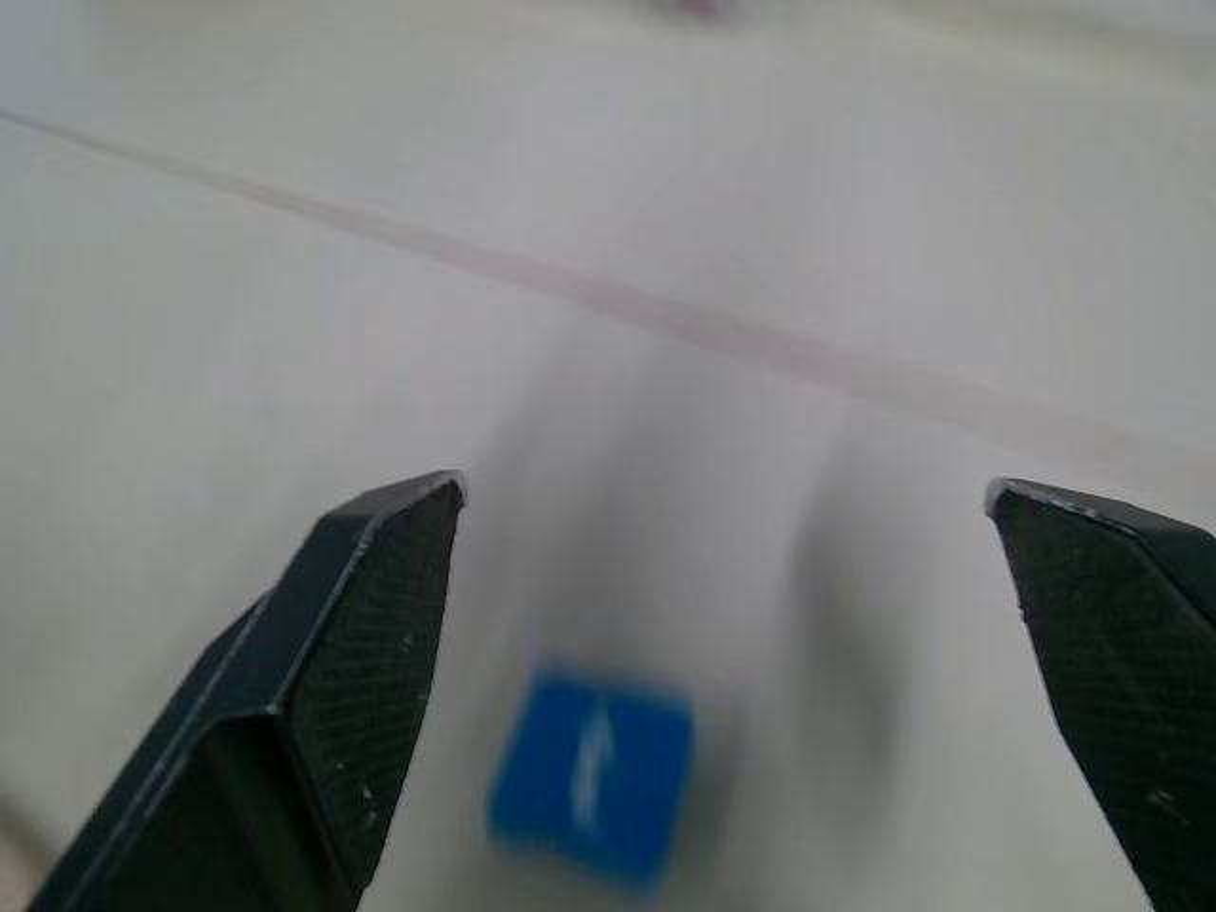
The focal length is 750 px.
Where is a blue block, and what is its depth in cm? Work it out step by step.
Position in the image: (597, 760)
Opposite edges: (569, 856), (625, 687)
Size in pixels = √((625 - 569)² + (856 - 687)²) = 178 px
Real size ≈ 3.0 cm
Depth = focal length · real size / size in pixels = 750 · 3.0 / 178 = 12.6 cm
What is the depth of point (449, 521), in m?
0.097
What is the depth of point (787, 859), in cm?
12.1
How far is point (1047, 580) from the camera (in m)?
0.087
